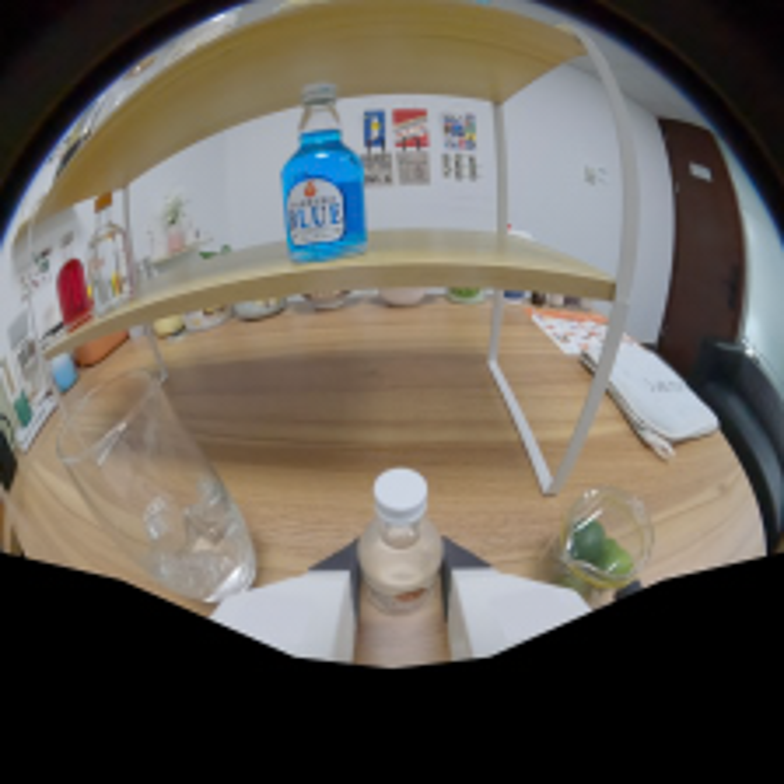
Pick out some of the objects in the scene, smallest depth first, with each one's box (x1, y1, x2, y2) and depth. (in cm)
- green lime: [595, 539, 634, 578]; 10.3 cm
- blue liquid bottle: [280, 84, 368, 262]; 10.5 cm
- glass with green limes: [560, 486, 654, 598]; 11.6 cm
- wooden shelf: [46, 231, 616, 357]; 11.6 cm
- green lime: [570, 518, 606, 564]; 11.7 cm
- glass with green limes: [448, 287, 483, 304]; 53.9 cm

